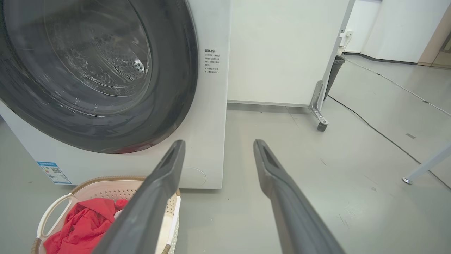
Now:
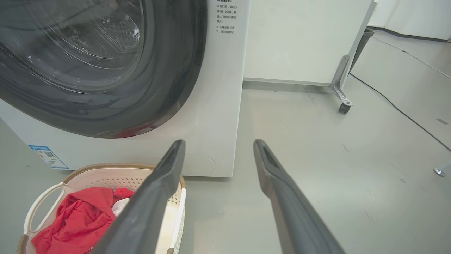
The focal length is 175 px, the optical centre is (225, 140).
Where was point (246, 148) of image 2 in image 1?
[234, 163]
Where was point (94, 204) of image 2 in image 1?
[99, 212]
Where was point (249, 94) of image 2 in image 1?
[237, 114]
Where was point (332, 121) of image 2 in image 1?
[311, 138]
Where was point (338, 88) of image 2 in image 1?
[316, 109]
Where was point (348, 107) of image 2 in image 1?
[325, 125]
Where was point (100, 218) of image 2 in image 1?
[104, 224]
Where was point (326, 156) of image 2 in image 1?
[306, 169]
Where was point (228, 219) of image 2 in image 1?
[218, 226]
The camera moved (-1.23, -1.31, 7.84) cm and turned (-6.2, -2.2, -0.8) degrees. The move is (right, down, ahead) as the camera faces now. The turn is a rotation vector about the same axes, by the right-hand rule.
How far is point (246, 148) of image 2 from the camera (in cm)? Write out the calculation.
In image 1: (234, 163)
Lens distortion: small
With the camera's turn undone = (234, 163) rotated by (6.2, 2.2, 0.8) degrees = (240, 144)
Disparity in x = 240 − 246 = -6 px, too small to triangulate
Estimated depth ≈ 68.0 cm
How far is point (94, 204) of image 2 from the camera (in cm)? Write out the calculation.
In image 1: (99, 212)
Lens distortion: small
With the camera's turn undone = (99, 212) rotated by (6.2, 2.2, 0.8) degrees = (112, 188)
Disparity in x = 112 − 94 = 18 px
Pixels from centre = 112 − 225 = -113 px
Depth = (focal length × move right − pixels from centre × move ahead) ÷ disparity = (175 × (-1.23) − (-113) × 7.84) ÷ 18 = (-215.25 − (-885.92)) ÷ 18 = 670.67 ÷ 18 = 37.3 cm
